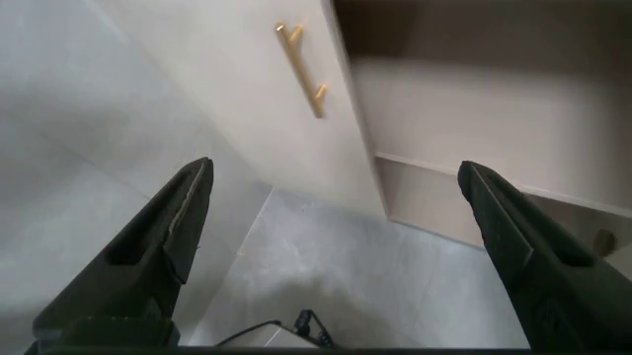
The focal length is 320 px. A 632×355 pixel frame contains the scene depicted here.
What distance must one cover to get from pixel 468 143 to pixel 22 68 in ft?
2.242

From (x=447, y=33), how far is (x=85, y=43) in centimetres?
66.3

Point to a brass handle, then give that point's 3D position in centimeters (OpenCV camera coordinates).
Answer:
[302,70], at (-1.5, -12.7, 38.9)

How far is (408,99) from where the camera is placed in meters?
0.593

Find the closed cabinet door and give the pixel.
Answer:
(227, 90)

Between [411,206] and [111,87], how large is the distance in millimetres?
673

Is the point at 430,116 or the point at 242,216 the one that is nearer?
the point at 430,116

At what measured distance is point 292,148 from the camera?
0.640 metres

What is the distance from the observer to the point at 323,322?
0.836m

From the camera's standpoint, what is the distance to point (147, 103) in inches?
24.98

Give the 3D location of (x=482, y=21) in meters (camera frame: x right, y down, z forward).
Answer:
(0.335, -0.309, 0.641)

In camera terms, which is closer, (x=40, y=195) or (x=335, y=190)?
(x=40, y=195)

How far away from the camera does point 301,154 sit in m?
0.643

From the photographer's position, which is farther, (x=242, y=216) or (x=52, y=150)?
(x=242, y=216)

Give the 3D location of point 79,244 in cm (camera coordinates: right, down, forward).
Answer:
(-44.7, 13.1, 60.9)

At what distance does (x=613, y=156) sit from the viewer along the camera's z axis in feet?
1.415

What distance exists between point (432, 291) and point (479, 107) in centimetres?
47.2

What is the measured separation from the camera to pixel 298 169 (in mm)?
727

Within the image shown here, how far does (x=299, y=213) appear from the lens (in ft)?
3.299
